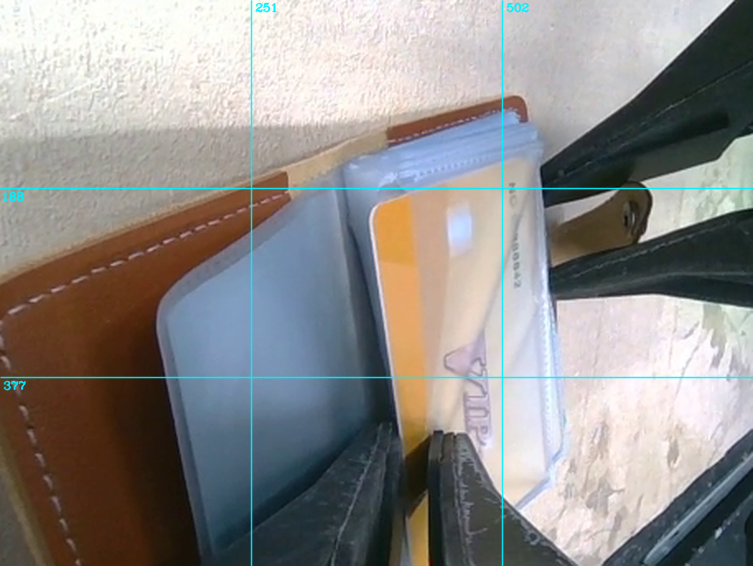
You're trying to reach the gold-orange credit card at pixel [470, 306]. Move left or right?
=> right
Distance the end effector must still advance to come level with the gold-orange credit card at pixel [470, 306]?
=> 2.4 centimeters
